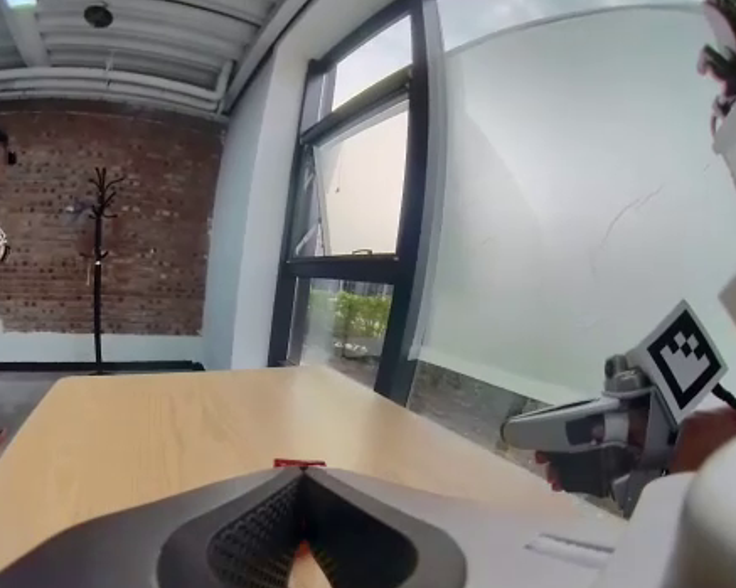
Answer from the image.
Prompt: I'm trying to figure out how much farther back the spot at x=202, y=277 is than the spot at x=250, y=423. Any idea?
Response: 1.82 meters

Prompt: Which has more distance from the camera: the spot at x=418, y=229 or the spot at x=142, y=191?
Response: The spot at x=142, y=191

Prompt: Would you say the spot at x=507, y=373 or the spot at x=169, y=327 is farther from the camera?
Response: The spot at x=169, y=327

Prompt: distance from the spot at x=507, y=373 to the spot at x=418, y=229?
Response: 0.52 meters

